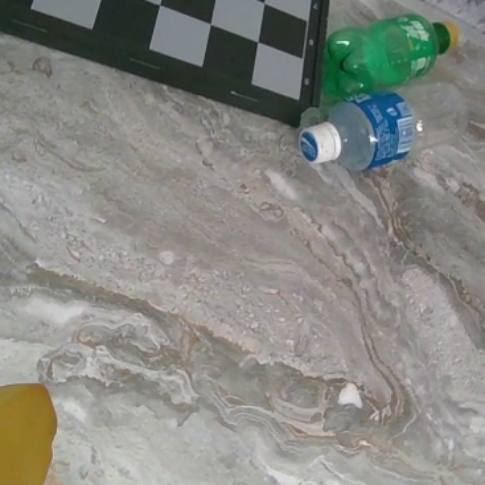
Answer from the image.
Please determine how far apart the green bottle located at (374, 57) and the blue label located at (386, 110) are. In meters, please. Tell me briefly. Roughly 0.059 m.
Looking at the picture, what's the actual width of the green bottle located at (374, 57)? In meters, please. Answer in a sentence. It's about 0.059 m across.
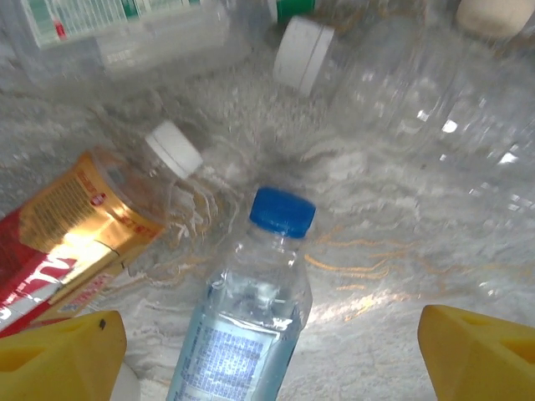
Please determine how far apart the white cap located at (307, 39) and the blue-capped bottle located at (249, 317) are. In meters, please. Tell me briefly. Roughly 0.129 m.
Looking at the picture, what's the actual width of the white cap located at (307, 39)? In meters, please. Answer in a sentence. It's about 0.020 m across.
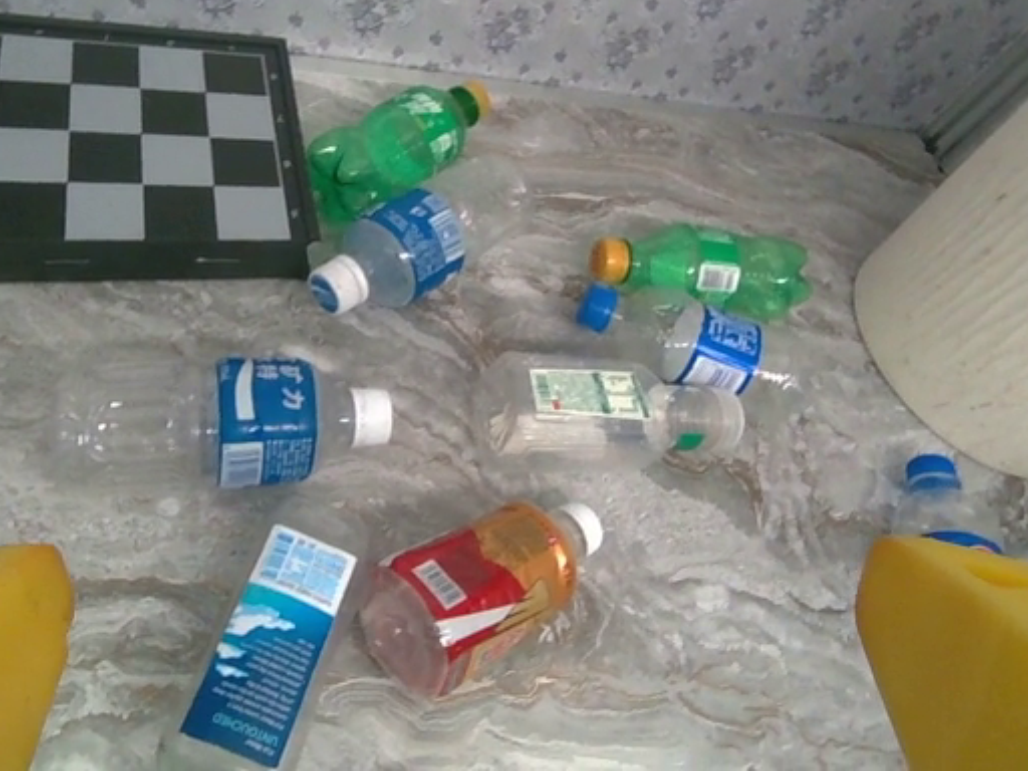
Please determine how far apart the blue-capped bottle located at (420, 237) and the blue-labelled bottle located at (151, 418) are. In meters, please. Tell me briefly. Roughly 0.183 m.
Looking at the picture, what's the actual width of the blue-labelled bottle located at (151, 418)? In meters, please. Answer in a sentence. It's about 0.061 m across.
